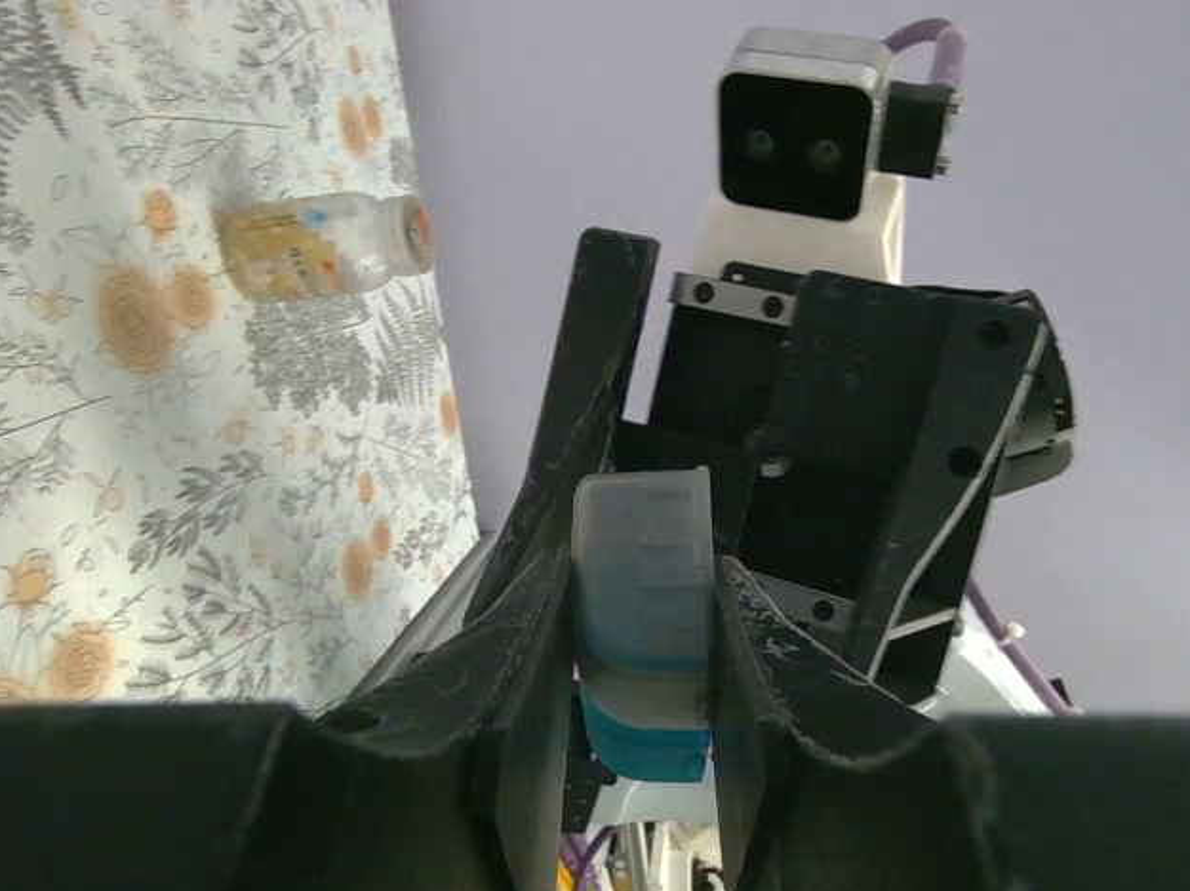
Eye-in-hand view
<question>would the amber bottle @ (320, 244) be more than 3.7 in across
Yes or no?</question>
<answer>No</answer>
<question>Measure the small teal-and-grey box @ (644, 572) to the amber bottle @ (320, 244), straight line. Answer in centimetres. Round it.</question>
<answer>Approximately 34 cm</answer>
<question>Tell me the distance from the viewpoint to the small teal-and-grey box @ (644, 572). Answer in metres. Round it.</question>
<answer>Approximately 0.13 m</answer>
